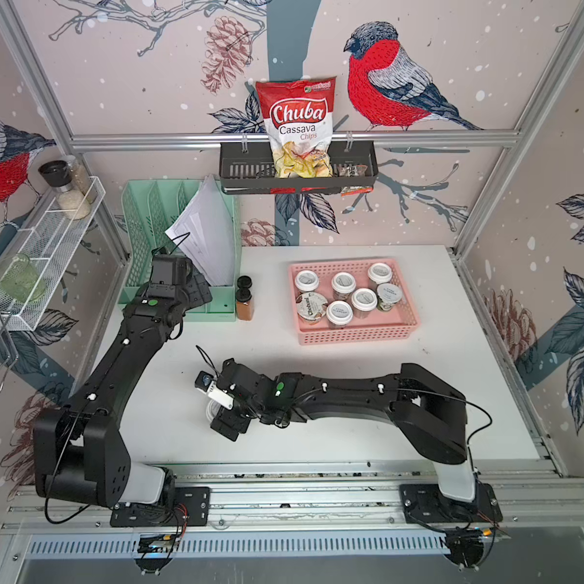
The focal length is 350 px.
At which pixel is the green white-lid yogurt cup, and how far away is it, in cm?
(389, 294), 103.4 cm
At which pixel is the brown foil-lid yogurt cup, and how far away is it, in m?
(311, 307), 1.017 m
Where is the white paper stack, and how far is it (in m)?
(204, 228), 0.972 m
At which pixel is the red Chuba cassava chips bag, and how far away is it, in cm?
(300, 151), 87.0 cm
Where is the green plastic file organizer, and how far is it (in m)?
(150, 208), 1.027 m
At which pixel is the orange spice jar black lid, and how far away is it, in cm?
(245, 304), 100.0 cm
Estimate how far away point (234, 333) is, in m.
1.052
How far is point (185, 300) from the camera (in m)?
0.720
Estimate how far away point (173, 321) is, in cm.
61.4
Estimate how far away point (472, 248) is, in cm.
122.6
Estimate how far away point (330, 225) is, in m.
1.225
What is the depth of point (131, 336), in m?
0.538
